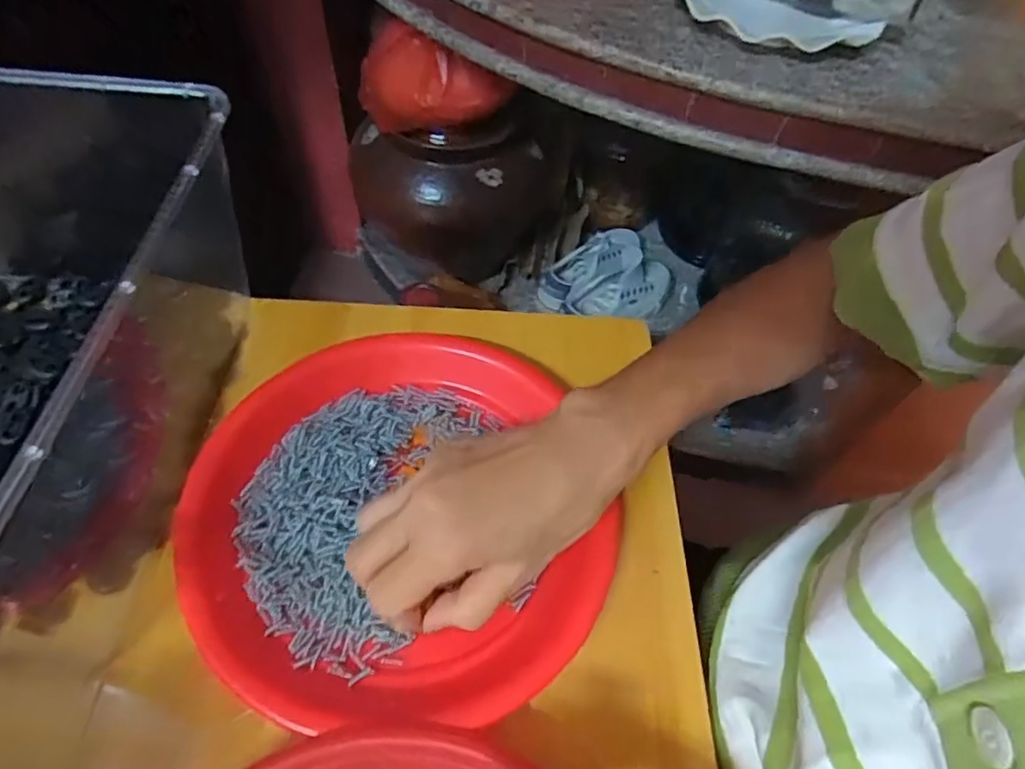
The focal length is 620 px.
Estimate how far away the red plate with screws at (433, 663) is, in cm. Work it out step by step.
Edge pixels: (173, 527), (623, 527)
Actual size ~ 25.6 cm
Size in pixels = 623 - 173 = 450 px
Depth = focal length * actual size / size in pixels = 620 * 25.6 / 450 = 35.3 cm
